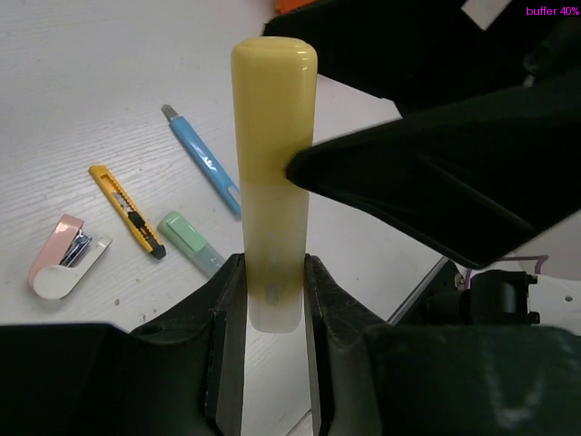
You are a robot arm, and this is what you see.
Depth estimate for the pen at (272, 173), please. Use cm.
approximately 11 cm

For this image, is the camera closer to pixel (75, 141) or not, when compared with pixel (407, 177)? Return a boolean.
false

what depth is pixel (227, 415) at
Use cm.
approximately 9 cm

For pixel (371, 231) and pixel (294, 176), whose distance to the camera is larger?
pixel (371, 231)

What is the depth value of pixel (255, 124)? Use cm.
approximately 10 cm

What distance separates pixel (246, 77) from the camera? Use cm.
approximately 9 cm

